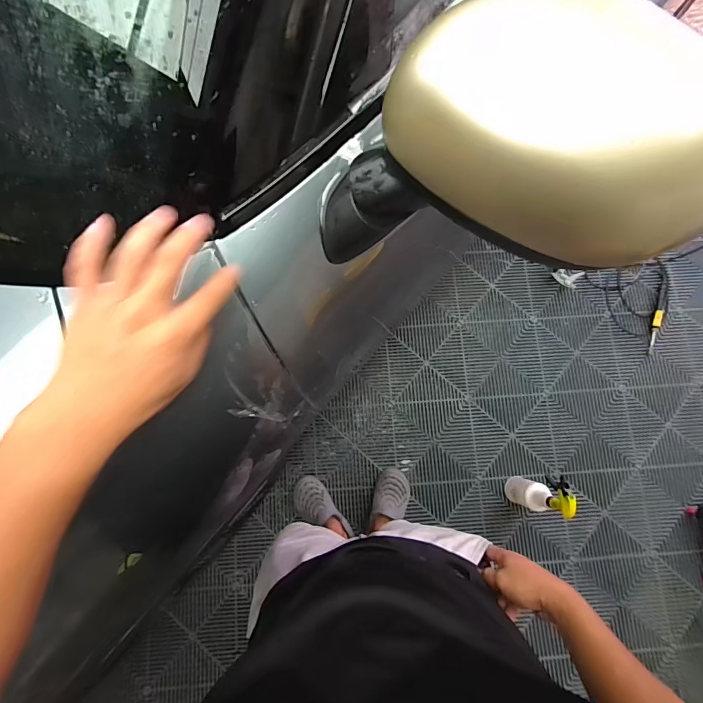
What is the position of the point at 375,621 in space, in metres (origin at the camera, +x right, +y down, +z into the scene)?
(0.021, 0.237, 0.346)

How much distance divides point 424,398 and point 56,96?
1.231 m

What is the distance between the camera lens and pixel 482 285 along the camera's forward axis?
4.725 feet

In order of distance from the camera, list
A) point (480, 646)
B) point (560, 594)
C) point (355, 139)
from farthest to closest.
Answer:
point (560, 594) > point (355, 139) > point (480, 646)

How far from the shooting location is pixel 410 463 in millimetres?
1328

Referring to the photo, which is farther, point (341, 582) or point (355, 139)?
point (341, 582)

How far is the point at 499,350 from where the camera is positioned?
4.592 feet

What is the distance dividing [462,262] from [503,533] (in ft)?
3.071

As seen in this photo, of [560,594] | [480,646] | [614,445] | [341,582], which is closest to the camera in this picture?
[480,646]

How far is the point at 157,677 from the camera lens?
1039 millimetres

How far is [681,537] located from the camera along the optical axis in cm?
122.5

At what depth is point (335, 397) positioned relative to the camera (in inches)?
53.95

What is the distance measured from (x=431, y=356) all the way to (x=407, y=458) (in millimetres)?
363

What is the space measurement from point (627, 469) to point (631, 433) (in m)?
0.121

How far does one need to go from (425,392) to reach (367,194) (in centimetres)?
109.1

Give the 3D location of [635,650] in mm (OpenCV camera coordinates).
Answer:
(867, 912, 1198)

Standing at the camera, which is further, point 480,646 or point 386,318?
point 386,318

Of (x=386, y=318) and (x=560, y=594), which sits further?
(x=386, y=318)

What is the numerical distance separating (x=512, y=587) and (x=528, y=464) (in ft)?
2.949

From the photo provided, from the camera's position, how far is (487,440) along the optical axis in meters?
1.343

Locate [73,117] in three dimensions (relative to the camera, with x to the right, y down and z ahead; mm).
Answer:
(-222, -186, 313)

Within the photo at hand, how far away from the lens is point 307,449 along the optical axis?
1.335 metres

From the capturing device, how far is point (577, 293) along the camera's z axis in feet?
4.687
